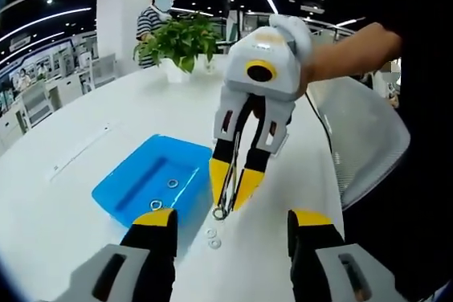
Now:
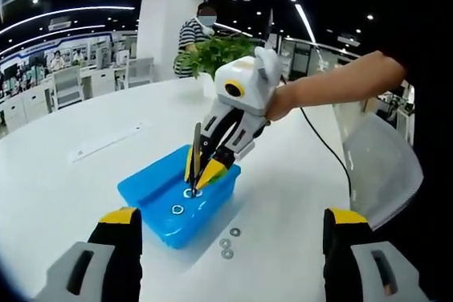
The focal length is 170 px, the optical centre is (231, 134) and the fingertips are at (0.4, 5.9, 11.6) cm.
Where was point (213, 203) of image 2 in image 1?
[190, 192]
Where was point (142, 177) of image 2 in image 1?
[115, 177]
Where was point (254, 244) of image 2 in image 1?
[241, 232]
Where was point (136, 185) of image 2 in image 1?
[110, 188]
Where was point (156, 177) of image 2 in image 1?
[129, 175]
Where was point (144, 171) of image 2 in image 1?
[115, 171]
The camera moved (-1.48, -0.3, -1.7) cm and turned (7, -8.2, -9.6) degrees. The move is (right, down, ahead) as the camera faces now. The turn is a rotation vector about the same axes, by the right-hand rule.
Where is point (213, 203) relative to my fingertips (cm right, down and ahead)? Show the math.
In image 1: (190, 192)
Lens distortion: too large to triangulate
Depth ≈ 23.3 cm
Right of the camera ≈ -2.7 cm
Down from the camera ≈ 10.2 cm
Offset = (right, down, depth) − fingertips = (-2.7, 10.2, 23.3) − (0.4, 5.9, 11.6) = (-3.1, 4.3, 11.7) cm
If I closed now, would that point be between the fingertips? no
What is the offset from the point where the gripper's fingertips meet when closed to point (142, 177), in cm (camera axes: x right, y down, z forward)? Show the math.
In image 1: (115, 177)
Lens distortion: too large to triangulate
Depth ≈ 23.8 cm
Right of the camera ≈ -14.2 cm
Down from the camera ≈ 6.8 cm
Offset = (right, down, depth) − fingertips = (-14.2, 6.8, 23.8) − (0.4, 5.9, 11.6) = (-14.6, 0.9, 12.2) cm
If I closed now, would that point be between the fingertips? no
